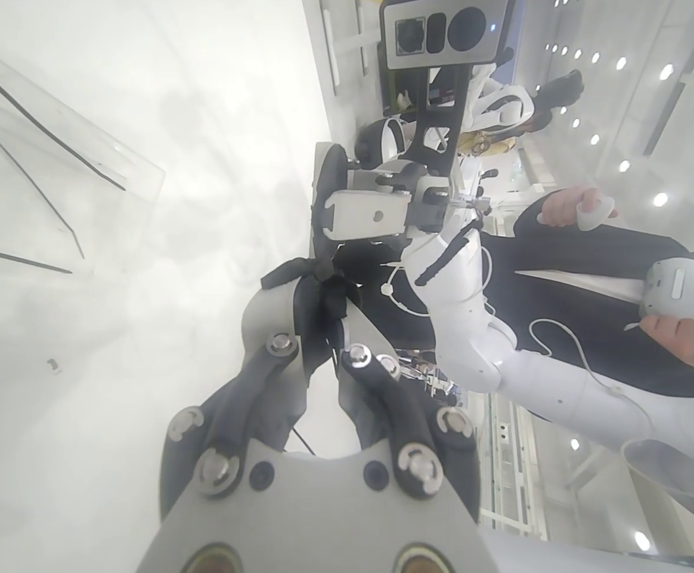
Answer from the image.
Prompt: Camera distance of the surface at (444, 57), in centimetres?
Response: 15.6 centimetres

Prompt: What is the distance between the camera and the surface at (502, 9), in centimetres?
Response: 13.3 centimetres

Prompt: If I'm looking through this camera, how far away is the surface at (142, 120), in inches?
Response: 8.1 inches

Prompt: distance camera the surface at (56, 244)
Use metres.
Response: 0.161 metres

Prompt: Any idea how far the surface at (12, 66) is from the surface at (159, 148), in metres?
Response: 0.086 metres

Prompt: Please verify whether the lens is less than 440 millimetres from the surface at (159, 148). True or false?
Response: true

